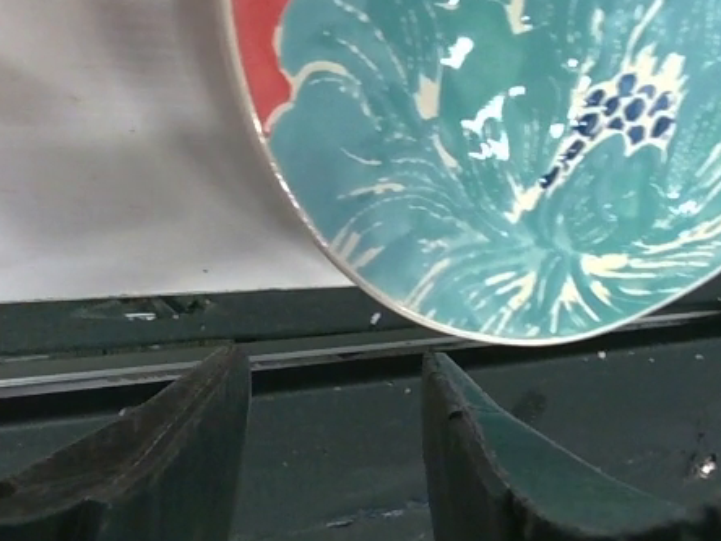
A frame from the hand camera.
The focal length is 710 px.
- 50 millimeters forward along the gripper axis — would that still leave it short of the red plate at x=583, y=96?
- Yes.
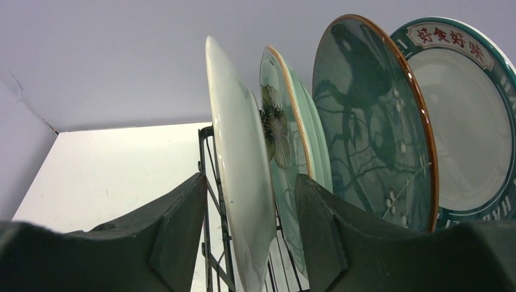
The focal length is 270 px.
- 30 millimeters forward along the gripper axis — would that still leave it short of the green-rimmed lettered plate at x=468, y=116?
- Yes.
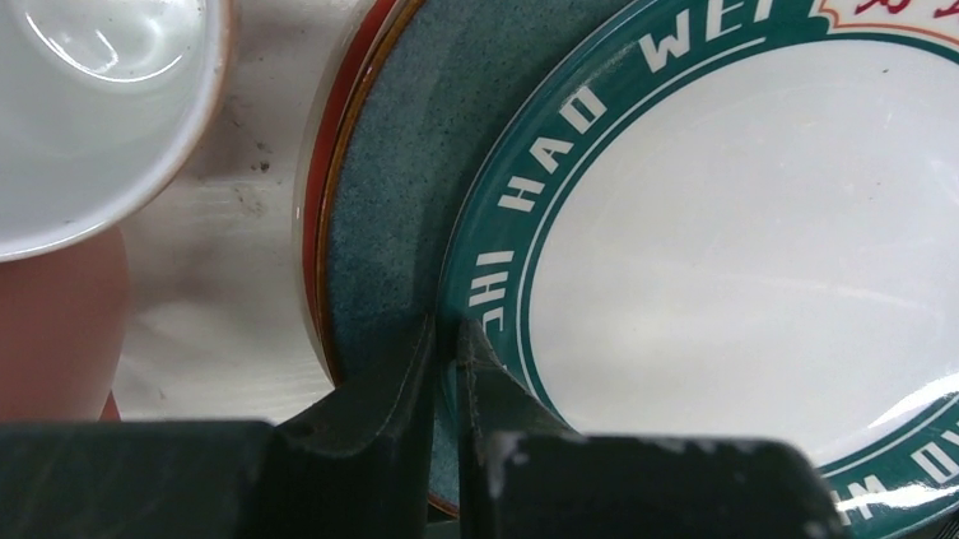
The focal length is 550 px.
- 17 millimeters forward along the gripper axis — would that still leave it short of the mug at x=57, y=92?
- Yes.
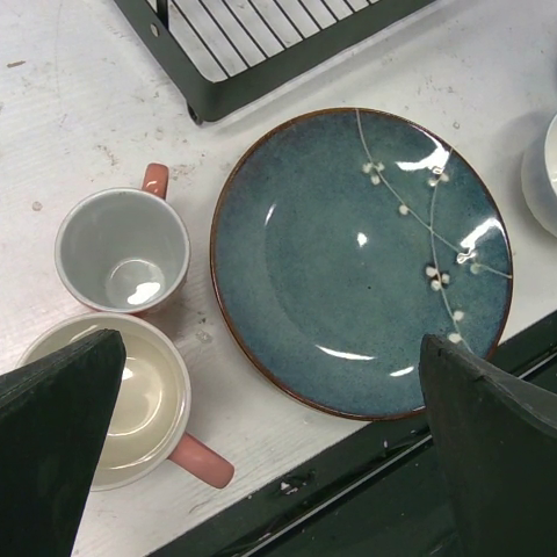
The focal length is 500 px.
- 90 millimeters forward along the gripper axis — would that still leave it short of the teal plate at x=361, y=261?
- Yes.
